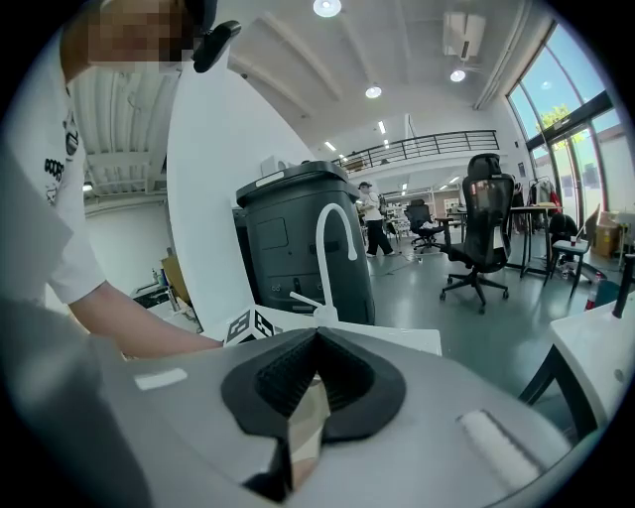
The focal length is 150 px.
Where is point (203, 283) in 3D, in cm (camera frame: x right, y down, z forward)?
(-46.1, 11.5, 50.9)

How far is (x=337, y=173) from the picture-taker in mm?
519

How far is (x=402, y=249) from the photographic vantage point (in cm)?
309.7

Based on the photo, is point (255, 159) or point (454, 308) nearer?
point (454, 308)

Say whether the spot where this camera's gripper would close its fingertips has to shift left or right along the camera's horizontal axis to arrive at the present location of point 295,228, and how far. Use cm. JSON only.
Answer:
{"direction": "left", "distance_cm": 8.9}

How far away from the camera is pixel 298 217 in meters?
0.57

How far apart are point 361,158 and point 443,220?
15.744ft

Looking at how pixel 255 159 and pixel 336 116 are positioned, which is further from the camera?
pixel 336 116

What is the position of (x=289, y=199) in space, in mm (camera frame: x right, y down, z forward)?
(-120, -216, 569)

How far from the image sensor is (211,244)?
0.54m

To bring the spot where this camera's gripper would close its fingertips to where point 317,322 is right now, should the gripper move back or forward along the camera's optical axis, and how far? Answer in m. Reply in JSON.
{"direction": "forward", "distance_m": 0.223}

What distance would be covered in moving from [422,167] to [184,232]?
572.2cm

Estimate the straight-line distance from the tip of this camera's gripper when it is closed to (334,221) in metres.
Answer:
0.49

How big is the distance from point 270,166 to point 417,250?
3059mm

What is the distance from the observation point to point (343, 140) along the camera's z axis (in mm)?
4561

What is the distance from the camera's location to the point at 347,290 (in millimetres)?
596

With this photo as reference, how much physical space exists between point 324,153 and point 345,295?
593.5 cm

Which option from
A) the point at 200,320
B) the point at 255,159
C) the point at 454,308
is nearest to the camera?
the point at 200,320

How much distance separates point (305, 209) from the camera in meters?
0.56

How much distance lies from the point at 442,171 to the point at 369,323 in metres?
5.62

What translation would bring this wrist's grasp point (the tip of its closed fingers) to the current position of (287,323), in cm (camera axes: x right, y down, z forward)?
(-10.1, 18.0, 36.6)

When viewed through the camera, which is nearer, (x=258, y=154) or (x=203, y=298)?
(x=203, y=298)

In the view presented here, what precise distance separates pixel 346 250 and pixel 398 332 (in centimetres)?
33.6

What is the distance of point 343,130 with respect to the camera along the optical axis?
4337mm

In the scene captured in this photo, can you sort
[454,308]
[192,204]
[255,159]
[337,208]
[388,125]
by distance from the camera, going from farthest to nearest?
[388,125], [255,159], [454,308], [192,204], [337,208]

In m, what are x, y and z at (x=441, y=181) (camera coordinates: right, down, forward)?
(4.217, -2.556, 4.067)

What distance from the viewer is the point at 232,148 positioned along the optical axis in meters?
1.37
